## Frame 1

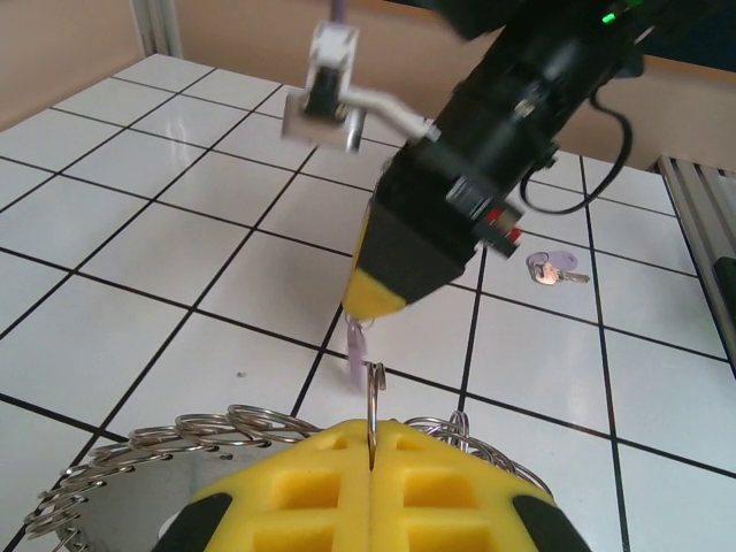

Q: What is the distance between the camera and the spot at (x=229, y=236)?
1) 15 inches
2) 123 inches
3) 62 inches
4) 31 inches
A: 1)
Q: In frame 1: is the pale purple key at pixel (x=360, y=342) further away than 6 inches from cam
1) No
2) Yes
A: 2)
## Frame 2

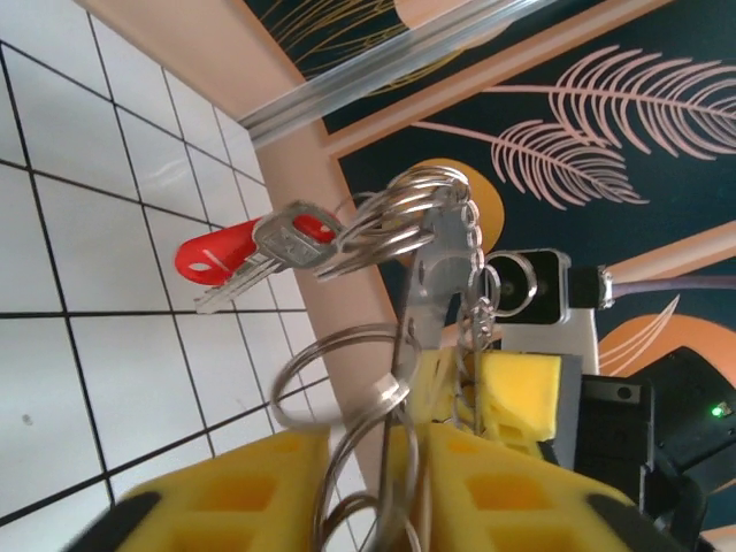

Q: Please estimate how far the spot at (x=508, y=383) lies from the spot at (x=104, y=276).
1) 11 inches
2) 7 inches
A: 1)
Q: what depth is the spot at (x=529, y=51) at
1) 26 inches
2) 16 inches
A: 1)
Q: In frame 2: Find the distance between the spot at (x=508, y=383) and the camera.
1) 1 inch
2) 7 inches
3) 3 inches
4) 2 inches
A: 2)
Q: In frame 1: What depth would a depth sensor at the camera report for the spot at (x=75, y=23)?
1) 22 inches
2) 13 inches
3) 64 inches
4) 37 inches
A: 1)
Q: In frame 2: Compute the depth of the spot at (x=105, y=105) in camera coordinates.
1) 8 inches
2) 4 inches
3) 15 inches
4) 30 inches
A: 3)
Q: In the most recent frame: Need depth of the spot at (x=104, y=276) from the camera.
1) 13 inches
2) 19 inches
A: 1)
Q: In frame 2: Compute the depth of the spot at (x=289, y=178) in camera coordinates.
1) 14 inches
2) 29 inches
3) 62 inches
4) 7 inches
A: 2)
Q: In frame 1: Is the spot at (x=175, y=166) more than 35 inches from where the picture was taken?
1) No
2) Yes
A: 1)
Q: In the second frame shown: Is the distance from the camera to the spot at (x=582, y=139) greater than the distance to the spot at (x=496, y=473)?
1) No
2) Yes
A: 2)
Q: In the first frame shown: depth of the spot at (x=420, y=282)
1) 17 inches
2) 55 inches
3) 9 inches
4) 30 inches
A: 3)
